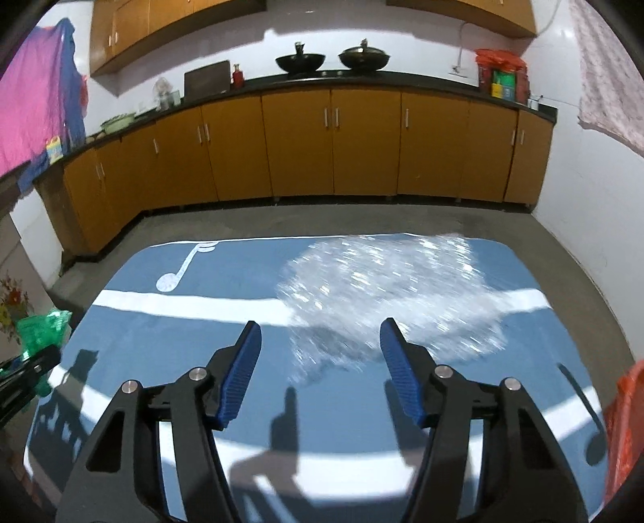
The depth of the point at <359, 99> is 1106 mm.
The depth of the music note near <168, 281> is 255 mm.
The depth of the point at <225, 171> is 1393 mm.
The depth of the point at <415, 152> is 1262 mm.
The depth of the point at <279, 154> is 1328 mm.
The depth of the point at <277, 112> is 1170 mm.
